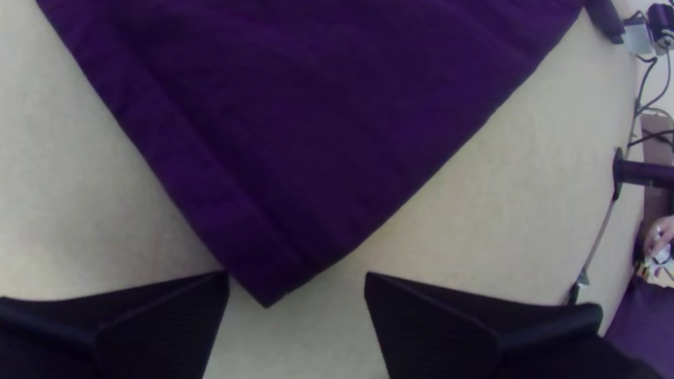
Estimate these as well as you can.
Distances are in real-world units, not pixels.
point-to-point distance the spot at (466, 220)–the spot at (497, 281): 58 mm
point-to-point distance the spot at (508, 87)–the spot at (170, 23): 178 mm
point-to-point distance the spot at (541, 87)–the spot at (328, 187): 184 mm
